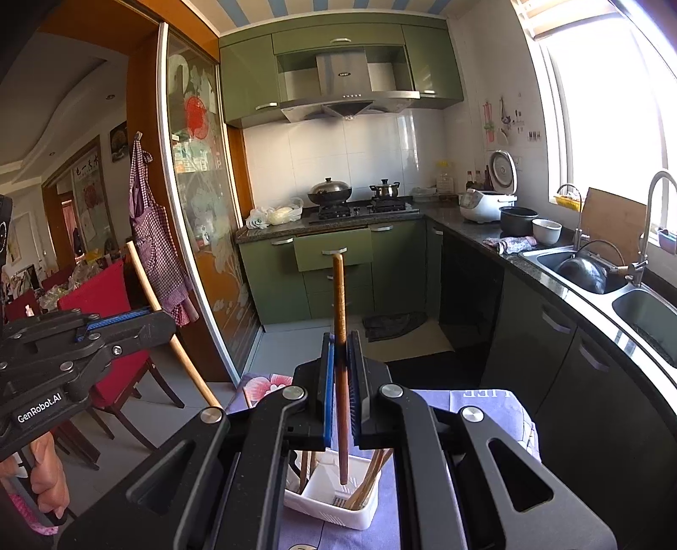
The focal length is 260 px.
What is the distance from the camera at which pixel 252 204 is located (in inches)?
81.53

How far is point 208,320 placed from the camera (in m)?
1.21

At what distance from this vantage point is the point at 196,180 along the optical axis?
1223mm

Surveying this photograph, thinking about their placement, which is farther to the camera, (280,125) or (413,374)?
(280,125)

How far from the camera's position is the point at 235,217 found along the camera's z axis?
1.75m

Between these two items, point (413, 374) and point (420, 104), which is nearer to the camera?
point (413, 374)

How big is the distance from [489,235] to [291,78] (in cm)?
190.4

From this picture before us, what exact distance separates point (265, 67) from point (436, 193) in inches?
66.60

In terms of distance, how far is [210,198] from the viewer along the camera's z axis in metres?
1.39

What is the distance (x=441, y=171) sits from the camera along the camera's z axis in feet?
6.46

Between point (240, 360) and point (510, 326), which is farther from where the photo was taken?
point (240, 360)

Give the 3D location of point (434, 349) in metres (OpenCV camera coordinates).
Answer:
(0.644, 0.457, 1.582)

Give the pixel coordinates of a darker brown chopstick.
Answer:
(338, 305)

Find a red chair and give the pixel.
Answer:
[101,305]

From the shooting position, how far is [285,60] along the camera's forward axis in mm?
1390

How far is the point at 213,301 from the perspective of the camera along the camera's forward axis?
1308 millimetres

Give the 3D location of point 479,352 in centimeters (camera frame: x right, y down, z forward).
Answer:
(69.2, 35.2, 109.0)

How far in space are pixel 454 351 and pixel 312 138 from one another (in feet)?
6.21

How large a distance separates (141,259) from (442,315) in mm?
1747
